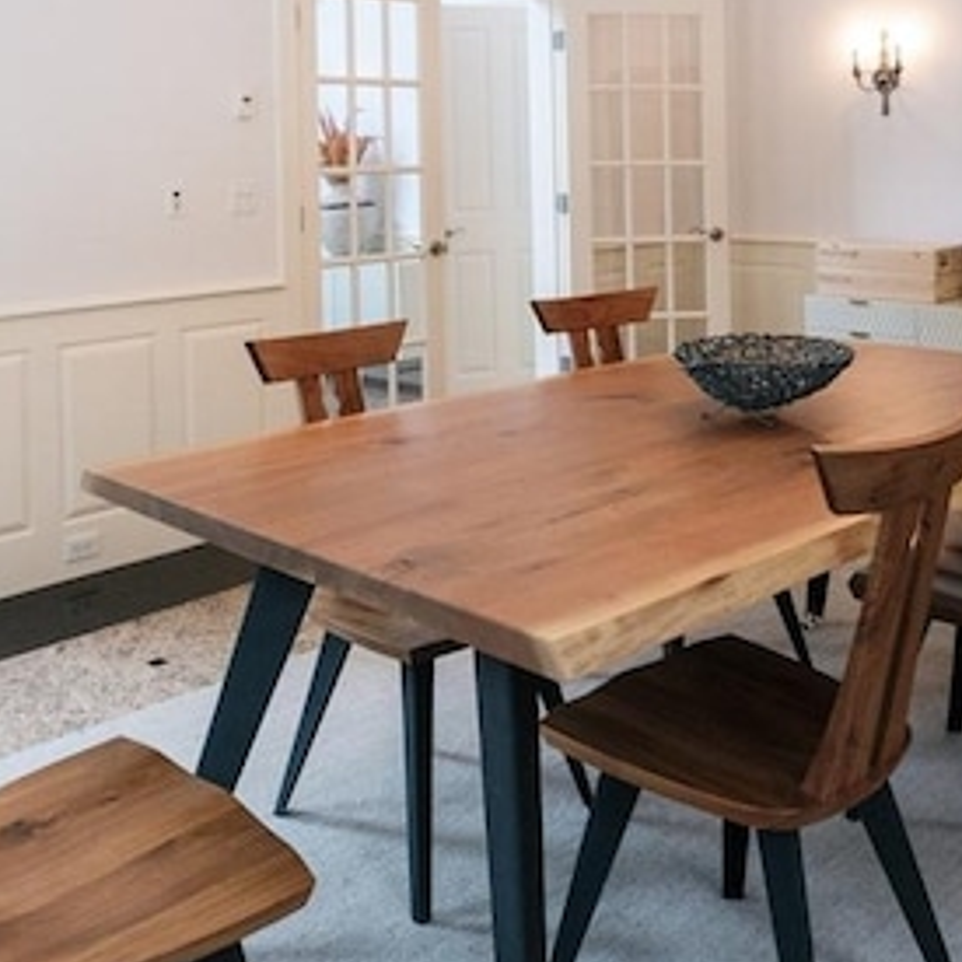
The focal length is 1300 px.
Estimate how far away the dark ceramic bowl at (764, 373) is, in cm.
236.9
